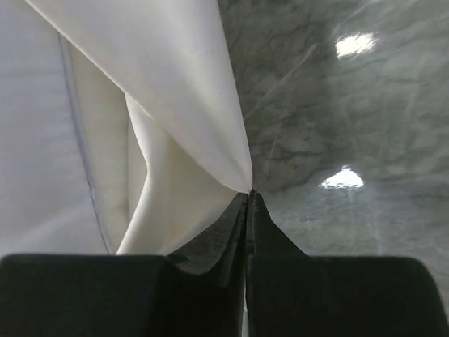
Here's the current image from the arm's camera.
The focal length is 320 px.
To get the pillow at (31,146) over to the pillowcase at (181,89), would it have to go right or left in the image?
(A) right
(B) left
A
Would moving the gripper ahead by 10 cm carry its fingertips past the pillow at (31,146)?
(A) No
(B) Yes
B
